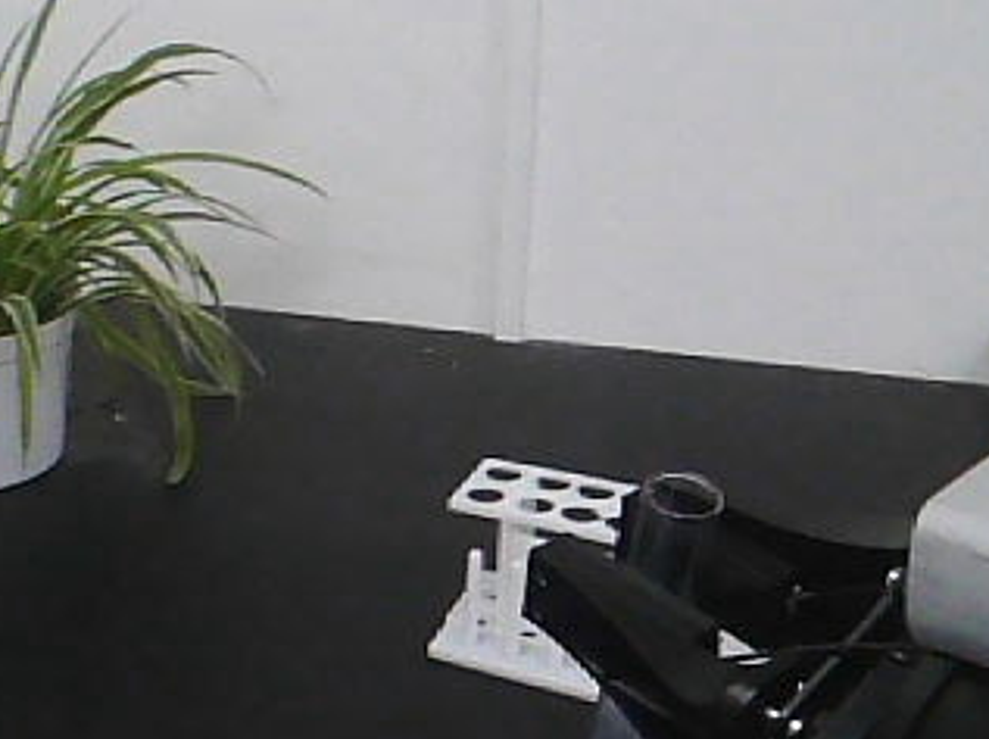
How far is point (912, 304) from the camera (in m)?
1.319
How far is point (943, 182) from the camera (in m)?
1.275
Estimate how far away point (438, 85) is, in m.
1.330
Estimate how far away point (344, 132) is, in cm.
137.1
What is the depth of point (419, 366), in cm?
138.3
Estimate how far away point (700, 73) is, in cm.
127.5
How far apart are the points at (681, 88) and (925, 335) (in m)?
0.302
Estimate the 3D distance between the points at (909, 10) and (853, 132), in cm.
10.3
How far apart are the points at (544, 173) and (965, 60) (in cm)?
34.6
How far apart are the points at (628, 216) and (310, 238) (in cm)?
29.0
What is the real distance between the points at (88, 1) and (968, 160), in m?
0.769
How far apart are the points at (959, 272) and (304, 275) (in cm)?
57.2
